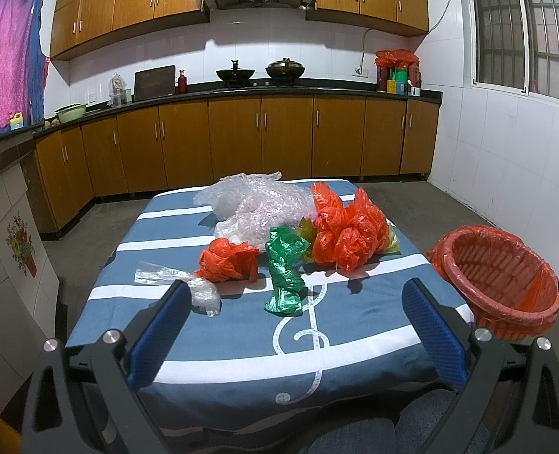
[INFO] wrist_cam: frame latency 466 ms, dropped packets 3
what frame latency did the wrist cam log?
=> The wrist cam logged a frame latency of 466 ms.
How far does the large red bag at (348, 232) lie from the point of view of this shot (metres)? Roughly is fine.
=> About 0.4 meters
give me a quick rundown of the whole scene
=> It's a kitchen with brown cabinets, a dark countertop and white tiled walls. In the middle is a table with a blue and white striped cover holding several tied plastic bags in white, red and green. A red plastic basket sits to the right, and gripper fingers show at the bottom of the frame.
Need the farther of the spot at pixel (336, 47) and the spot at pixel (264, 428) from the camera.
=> The spot at pixel (336, 47)
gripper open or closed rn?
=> Open, fingers spread apart
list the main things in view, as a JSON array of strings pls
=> ["striped table", "white plastic bags", "red plastic bags", "green plastic bag", "red plastic basket", "brown cabinets", "dark countertop", "two black pans", "barred window", "purple curtain", "gripper fingers"]
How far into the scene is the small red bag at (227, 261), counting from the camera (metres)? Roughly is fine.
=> About 0.3 meters
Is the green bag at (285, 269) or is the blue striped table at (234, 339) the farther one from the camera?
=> The green bag
